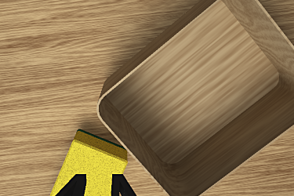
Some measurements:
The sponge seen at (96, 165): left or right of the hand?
left

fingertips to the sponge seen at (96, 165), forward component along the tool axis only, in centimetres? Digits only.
21.5

